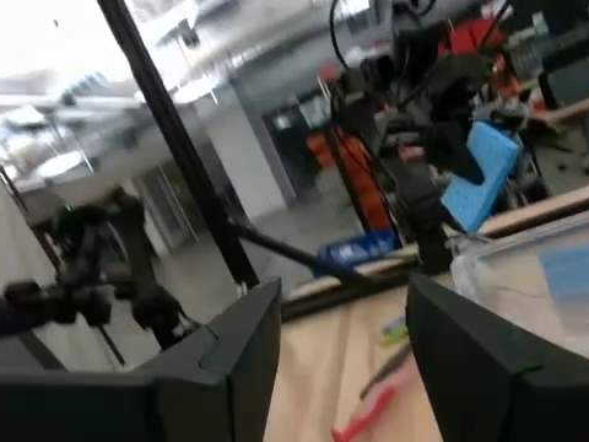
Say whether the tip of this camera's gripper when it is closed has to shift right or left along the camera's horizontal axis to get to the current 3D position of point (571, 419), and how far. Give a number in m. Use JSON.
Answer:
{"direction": "right", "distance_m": 0.021}

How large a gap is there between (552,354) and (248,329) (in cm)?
5.1

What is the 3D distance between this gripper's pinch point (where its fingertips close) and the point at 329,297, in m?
0.686

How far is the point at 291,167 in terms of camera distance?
4.948m

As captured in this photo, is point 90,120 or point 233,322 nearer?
point 233,322

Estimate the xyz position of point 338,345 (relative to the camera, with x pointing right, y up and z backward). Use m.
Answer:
(0.070, -0.199, -0.632)

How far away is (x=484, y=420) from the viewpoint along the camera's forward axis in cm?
6.7

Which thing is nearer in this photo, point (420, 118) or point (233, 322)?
point (233, 322)

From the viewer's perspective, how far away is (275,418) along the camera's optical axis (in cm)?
52.5

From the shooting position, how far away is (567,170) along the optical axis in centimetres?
327.0

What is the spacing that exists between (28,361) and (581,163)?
394.7 centimetres

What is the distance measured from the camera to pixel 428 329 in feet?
0.288

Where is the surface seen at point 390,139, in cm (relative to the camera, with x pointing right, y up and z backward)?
(11.1, 9.4, -45.3)

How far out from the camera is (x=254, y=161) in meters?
4.952

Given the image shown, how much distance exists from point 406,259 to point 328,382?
34.0 cm

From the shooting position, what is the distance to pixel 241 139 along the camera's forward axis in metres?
4.899

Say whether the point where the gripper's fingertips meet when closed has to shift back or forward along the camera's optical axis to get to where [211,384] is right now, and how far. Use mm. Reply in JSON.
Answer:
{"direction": "back", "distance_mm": 55}

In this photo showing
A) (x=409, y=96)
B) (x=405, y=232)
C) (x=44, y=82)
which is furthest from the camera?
(x=44, y=82)

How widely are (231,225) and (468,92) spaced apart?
47.6cm

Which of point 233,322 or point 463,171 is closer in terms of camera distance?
point 233,322

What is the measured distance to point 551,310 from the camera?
392 millimetres

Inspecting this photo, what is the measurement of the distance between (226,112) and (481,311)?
5020 millimetres

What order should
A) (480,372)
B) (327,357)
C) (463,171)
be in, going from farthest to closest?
(327,357) → (463,171) → (480,372)

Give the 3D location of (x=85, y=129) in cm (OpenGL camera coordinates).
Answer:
(-232.0, 101.4, -441.8)

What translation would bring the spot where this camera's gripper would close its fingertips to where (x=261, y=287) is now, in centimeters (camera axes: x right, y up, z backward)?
(-2.1, 0.3, 1.4)

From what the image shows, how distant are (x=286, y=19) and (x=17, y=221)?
11.204 ft

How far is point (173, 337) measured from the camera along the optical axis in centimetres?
87.8
